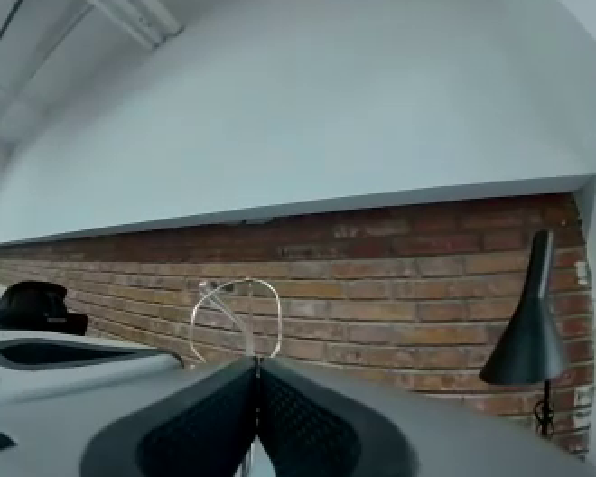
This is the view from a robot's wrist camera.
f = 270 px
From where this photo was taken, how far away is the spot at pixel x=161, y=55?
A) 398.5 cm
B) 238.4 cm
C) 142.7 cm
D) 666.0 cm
C
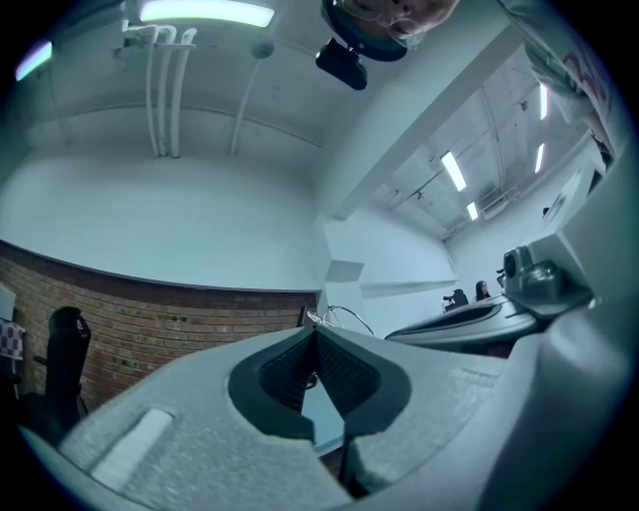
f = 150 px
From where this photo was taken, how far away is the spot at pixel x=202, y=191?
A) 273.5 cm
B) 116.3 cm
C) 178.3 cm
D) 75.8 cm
B
